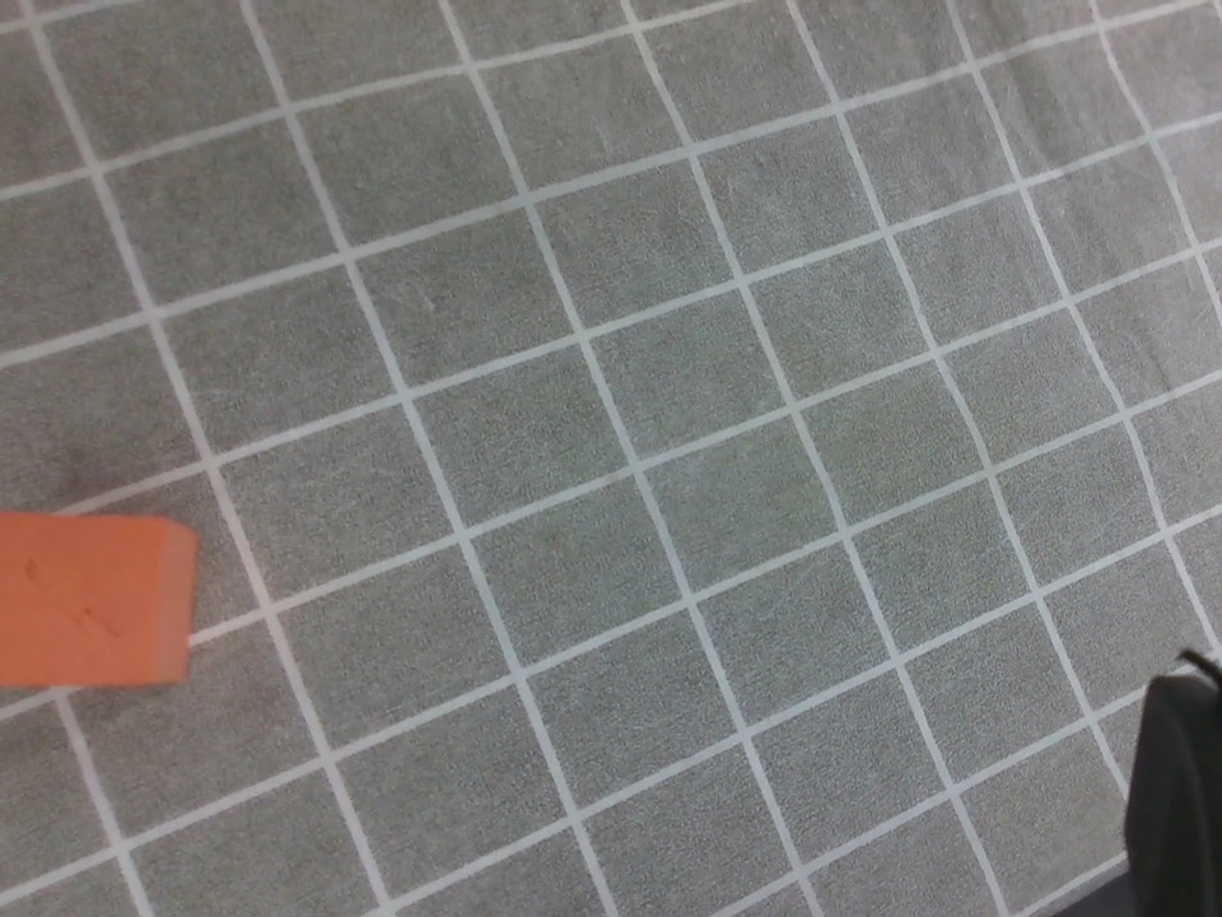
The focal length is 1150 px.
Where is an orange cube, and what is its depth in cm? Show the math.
Location: (82, 577)
Edge pixels: (76, 684), (82, 516)
Size in the image = √((82 - 76)² + (684 - 516)²) = 168 px
Physical size ≈ 3.5 cm
Depth = focal length · physical size / size in the image = 1150 · 3.5 / 168 = 24.0 cm
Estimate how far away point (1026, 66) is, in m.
0.363
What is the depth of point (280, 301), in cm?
29.5
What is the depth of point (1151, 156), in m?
0.370
